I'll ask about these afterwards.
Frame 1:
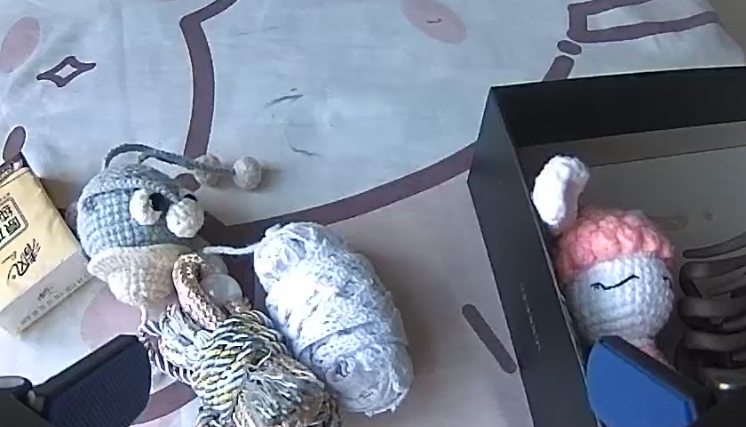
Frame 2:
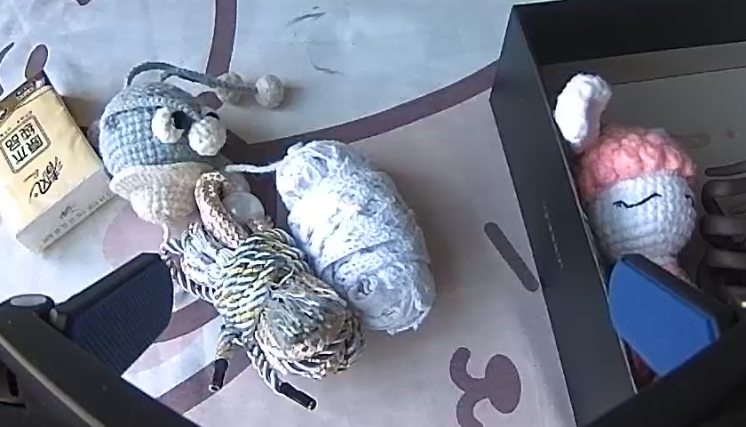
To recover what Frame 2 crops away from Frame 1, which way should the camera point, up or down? Up
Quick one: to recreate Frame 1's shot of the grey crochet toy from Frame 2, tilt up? Yes
